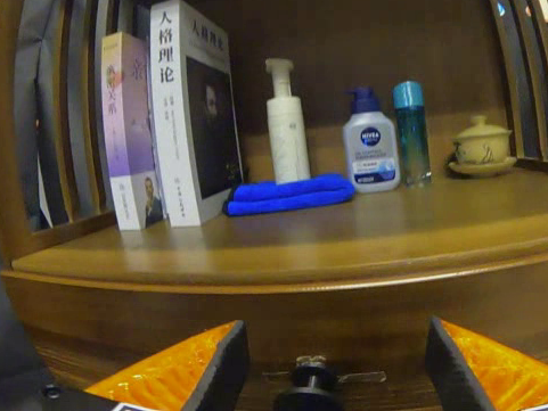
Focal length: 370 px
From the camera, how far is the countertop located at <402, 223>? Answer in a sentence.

The distance between the lens and the countertop located at <402, 223> is 10.5 in.

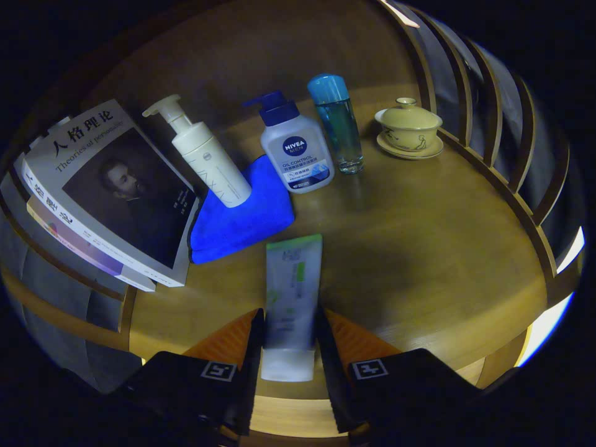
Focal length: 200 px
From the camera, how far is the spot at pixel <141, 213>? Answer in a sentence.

The distance between the lens and the spot at pixel <141, 213> is 6.9 in.

